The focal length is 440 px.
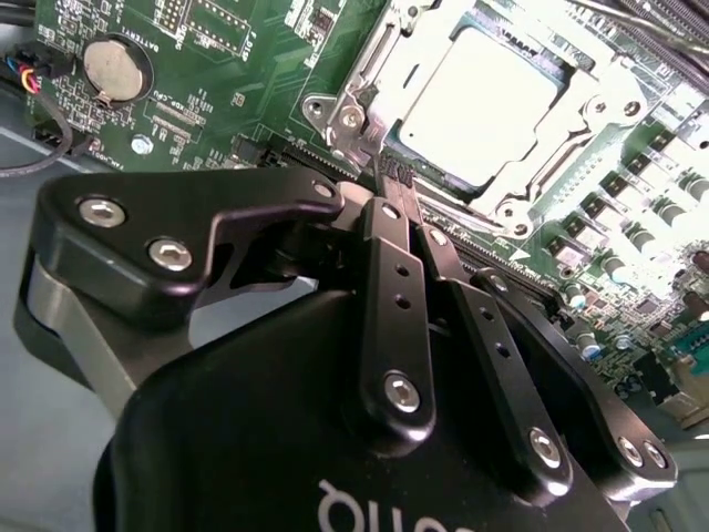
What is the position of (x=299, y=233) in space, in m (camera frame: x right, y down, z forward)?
(-0.013, -0.008, 0.112)

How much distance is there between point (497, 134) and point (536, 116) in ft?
0.045

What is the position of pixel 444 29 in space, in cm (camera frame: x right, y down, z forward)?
(2.9, -7.3, 13.6)

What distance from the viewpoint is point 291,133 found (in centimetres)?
16.5

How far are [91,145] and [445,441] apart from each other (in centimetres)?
17.4

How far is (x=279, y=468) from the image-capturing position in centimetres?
5.8

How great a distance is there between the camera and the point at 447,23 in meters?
0.135

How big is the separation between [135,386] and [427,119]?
124 mm

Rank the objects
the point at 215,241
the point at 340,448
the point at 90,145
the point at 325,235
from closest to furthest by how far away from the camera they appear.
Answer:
the point at 340,448, the point at 215,241, the point at 325,235, the point at 90,145

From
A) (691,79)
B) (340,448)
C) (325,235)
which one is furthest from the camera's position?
(691,79)

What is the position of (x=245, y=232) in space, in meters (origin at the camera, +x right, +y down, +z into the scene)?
(-0.023, -0.007, 0.097)

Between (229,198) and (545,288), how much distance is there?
0.505ft

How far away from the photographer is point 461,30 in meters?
0.136

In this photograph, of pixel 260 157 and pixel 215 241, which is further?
pixel 260 157

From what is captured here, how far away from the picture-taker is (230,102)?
0.160 metres

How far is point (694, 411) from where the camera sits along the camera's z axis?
0.651 feet

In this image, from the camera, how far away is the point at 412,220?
5.28 inches

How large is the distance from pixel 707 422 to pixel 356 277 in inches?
7.71

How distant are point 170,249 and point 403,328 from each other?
44 mm

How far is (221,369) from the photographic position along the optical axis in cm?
6.6

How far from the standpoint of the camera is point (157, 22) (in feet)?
0.481

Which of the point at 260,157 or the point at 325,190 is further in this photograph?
the point at 260,157
